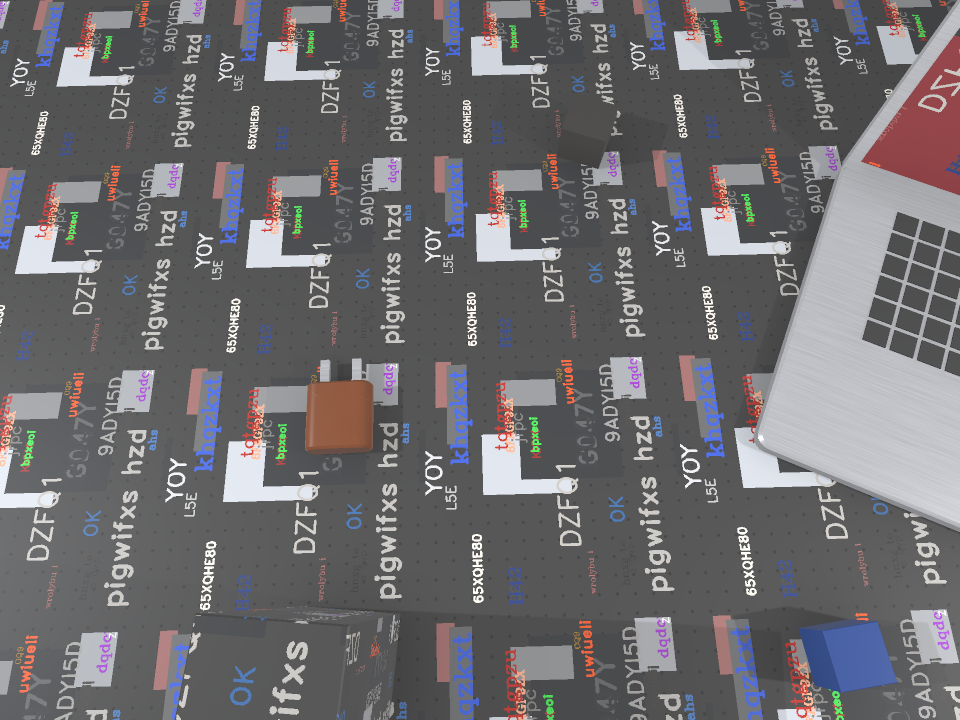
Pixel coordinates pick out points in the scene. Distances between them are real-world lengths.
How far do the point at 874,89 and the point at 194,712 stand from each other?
637mm

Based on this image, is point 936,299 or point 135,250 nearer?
point 936,299

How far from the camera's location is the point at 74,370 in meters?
0.482

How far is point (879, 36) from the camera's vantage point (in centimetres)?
57.5

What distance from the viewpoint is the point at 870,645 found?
389 millimetres

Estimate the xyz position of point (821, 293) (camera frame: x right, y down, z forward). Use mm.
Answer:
(245, -48, 484)

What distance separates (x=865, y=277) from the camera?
48.8cm

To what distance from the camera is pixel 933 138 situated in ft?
1.560

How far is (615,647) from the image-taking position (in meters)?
0.420

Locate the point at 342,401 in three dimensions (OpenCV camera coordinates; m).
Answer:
(-0.092, 0.028, 0.452)

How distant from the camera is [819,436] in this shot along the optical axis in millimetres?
450

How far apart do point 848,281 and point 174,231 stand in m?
0.503

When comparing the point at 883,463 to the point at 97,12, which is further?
the point at 97,12

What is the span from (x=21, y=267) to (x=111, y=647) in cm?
28.8

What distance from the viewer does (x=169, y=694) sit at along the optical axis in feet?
1.355

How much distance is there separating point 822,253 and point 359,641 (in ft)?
1.364

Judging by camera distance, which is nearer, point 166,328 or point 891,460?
point 891,460
